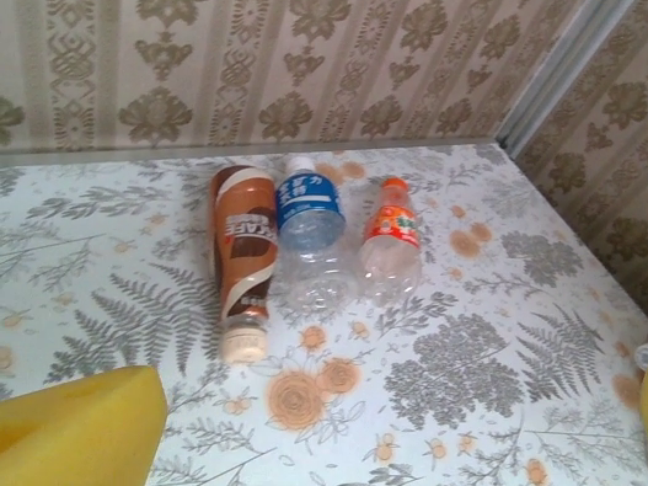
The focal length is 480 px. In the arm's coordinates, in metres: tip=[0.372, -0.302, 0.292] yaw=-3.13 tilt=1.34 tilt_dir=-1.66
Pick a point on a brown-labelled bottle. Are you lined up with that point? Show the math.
Brown-labelled bottle: at (242, 211)
Going straight down, the gripper lands: below the picture
Offset right in the picture ≈ -0.049 m
Offset up in the picture ≈ 0.248 m
Picture right, in the arm's axes = (cos(yaw), sin(yaw)) = (cos(-3.13), sin(-3.13)) = (-1.000, -0.012)
Picture up, in the arm's axes = (-sin(yaw), cos(yaw)) = (0.012, -1.000)
Move = offset right × picture right + offset up × picture up = -0.049 × (-1.000, -0.012) + 0.248 × (0.012, -1.000) = (0.052, -0.247) m
New position = tip + move = (0.372, -0.302) + (0.052, -0.247) = (0.424, -0.549) m
Distance to move = √(0.052² + (-0.247)²) = 0.252 m
Lined up (within 0.02 m)? 0.252 ≥ 0.02, so no
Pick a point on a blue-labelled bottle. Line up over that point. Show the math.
Blue-labelled bottle: at (316, 258)
Going straight down, the gripper lands: below the picture
Offset right in the picture ≈ 0.027 m
Offset up in the picture ≈ 0.271 m
Picture right, in the arm's axes = (cos(yaw), sin(yaw)) = (cos(-3.13), sin(-3.13)) = (-1.000, -0.012)
Picture up, in the arm's axes = (-sin(yaw), cos(yaw)) = (0.012, -1.000)
Move = offset right × picture right + offset up × picture up = 0.027 × (-1.000, -0.012) + 0.271 × (0.012, -1.000) = (-0.024, -0.271) m
New position = tip + move = (0.372, -0.302) + (-0.024, -0.271) = (0.348, -0.573) m
Distance to move = √((-0.024)² + (-0.271)²) = 0.272 m
Lined up to begin with (within 0.02 m)? 0.272 ≥ 0.02, so no
